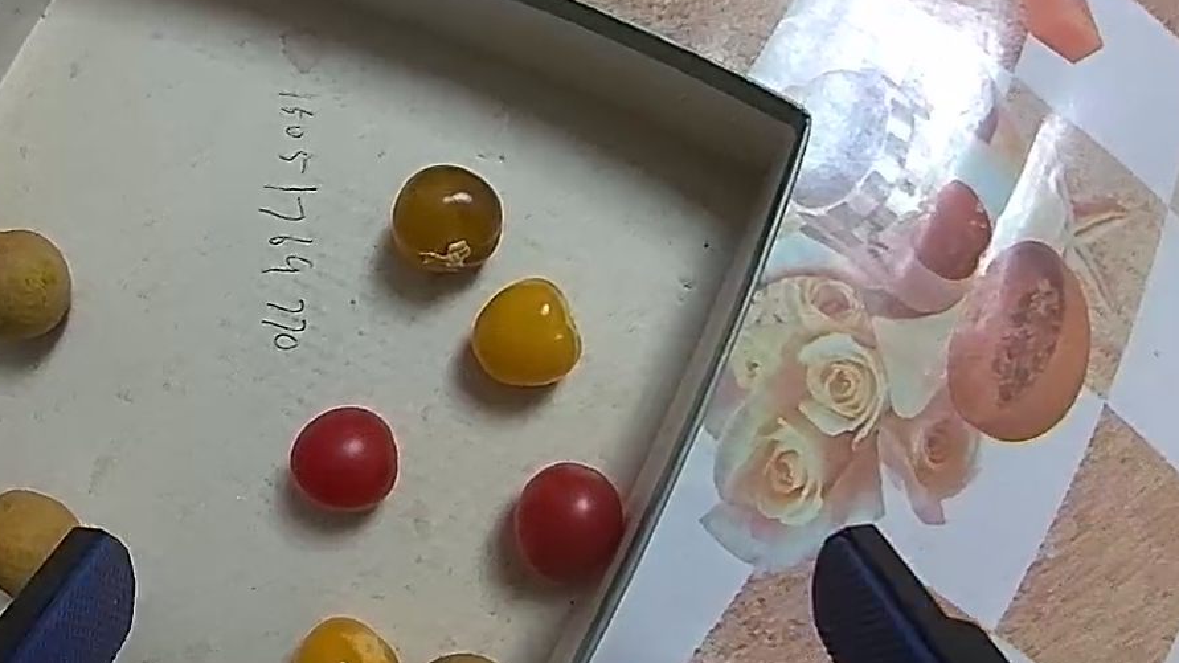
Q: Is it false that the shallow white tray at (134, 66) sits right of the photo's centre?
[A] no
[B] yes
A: [B] yes
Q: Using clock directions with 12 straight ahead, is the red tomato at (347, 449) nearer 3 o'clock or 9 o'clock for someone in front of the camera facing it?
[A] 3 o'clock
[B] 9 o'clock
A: [A] 3 o'clock
